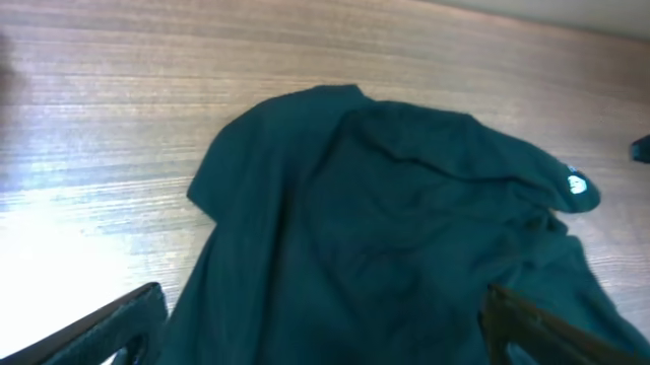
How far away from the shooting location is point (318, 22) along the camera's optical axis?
0.359 meters

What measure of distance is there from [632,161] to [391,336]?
44.4cm

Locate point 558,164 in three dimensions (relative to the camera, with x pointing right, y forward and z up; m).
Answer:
(0.255, 0.357, 0.020)

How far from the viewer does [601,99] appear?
48.0cm

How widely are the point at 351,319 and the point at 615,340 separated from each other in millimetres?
288

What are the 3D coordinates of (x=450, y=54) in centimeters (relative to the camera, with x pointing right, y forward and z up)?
(15.6, 40.8, 16.1)

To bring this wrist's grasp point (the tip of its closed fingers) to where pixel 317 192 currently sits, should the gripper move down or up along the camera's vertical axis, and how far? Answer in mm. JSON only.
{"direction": "up", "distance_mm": 26}

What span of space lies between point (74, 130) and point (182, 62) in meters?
0.103

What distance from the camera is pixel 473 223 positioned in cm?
32.2

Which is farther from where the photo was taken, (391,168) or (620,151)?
(620,151)

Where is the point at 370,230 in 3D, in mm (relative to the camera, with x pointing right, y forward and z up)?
(38, 284, -41)

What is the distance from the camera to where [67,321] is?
209mm

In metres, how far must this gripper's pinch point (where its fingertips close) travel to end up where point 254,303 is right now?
0.157

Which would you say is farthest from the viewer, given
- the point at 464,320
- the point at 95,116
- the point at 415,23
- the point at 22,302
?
the point at 415,23

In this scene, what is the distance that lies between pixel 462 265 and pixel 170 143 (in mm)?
278

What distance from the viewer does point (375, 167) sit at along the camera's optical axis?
30.6 centimetres

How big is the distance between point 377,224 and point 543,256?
0.180 meters

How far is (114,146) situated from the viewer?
0.253 metres

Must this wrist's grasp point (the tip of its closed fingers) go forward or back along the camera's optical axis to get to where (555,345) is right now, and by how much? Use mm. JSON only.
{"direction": "back", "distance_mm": 30}

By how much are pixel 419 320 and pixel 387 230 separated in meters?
0.080

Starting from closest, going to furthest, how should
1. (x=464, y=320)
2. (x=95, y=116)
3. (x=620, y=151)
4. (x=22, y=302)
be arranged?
1. (x=22, y=302)
2. (x=95, y=116)
3. (x=464, y=320)
4. (x=620, y=151)

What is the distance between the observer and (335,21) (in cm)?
36.7

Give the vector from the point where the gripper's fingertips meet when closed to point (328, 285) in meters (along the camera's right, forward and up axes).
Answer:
(0.003, 0.165, -0.047)

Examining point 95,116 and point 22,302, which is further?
point 95,116

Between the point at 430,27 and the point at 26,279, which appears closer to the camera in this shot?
the point at 26,279

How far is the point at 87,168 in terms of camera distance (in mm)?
242

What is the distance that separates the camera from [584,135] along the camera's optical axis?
438mm
